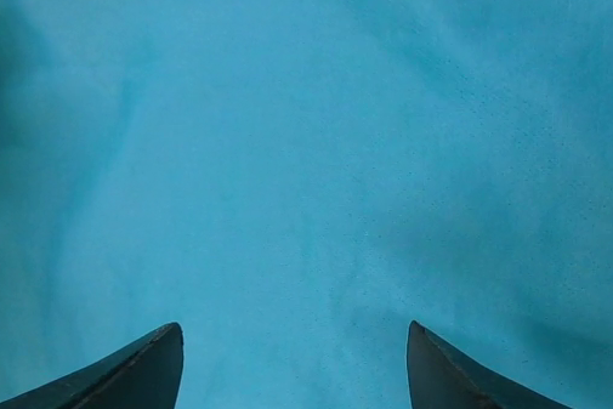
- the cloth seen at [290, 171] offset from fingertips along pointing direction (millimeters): 99
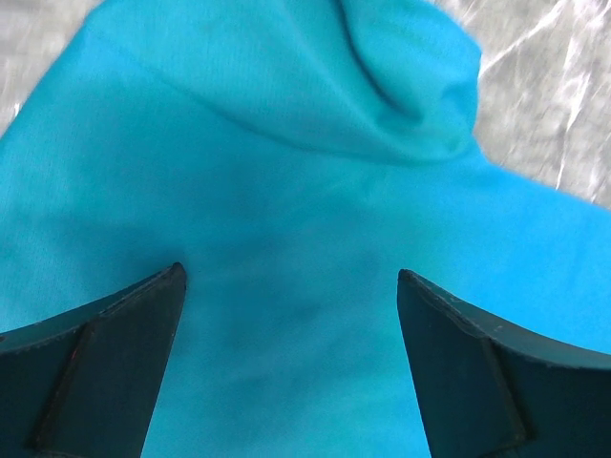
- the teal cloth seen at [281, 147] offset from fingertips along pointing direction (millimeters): 45
